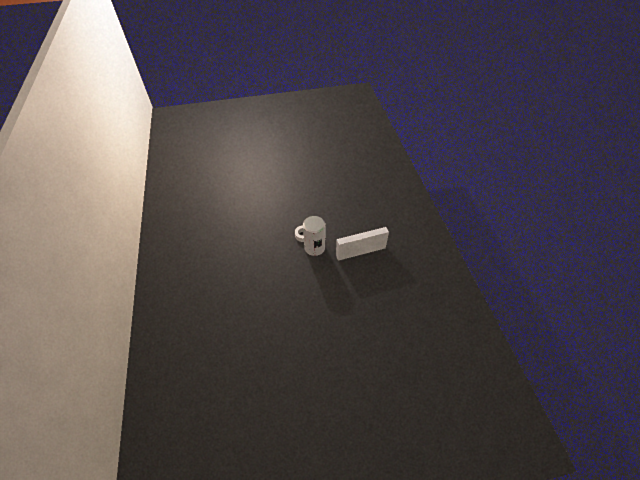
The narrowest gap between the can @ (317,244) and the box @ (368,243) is 3.9 cm.
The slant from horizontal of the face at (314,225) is 1°.
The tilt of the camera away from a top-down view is 38°.
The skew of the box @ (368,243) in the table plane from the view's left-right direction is 17°.
